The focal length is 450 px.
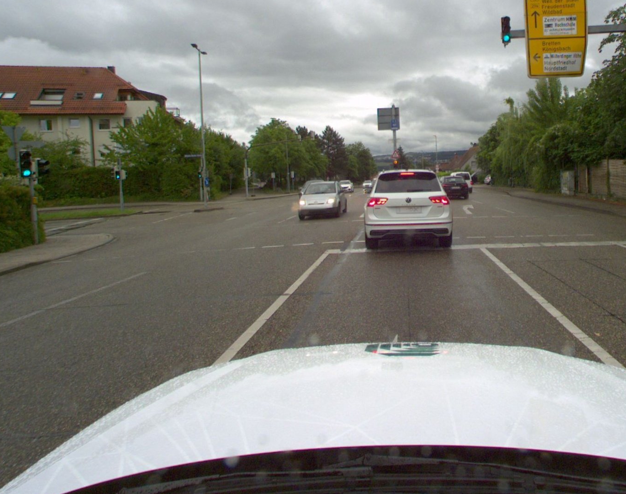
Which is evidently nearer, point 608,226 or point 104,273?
point 104,273

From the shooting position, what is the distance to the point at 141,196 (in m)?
42.3

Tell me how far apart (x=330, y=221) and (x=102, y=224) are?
1484 cm

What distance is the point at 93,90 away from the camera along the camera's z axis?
50.0 metres

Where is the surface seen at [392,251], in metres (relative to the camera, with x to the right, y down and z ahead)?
(1.61, 0.09, 8.84)

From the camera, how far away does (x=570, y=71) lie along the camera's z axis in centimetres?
1254

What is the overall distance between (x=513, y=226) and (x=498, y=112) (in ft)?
113

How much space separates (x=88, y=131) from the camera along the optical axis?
48471 millimetres

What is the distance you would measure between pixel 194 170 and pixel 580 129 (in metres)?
32.6

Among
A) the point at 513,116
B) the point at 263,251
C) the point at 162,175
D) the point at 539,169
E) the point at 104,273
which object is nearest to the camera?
the point at 104,273

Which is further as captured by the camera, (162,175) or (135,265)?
(162,175)

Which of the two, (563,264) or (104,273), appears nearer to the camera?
(563,264)

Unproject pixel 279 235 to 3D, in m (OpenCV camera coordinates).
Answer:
(-0.83, -0.35, 13.04)

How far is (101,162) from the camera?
4925 cm

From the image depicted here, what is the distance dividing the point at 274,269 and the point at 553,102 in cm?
2540

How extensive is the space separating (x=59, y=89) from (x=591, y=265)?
55229 millimetres

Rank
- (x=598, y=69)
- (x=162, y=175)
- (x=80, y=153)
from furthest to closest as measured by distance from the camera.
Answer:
(x=80, y=153) > (x=162, y=175) > (x=598, y=69)

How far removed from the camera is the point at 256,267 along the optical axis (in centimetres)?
859

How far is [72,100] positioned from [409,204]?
49.5 meters

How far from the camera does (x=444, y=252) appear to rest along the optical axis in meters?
8.58

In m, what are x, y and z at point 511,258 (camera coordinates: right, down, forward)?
(3.53, 0.23, 7.58)

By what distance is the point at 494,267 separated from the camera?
6933mm

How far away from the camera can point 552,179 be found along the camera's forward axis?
26291 mm
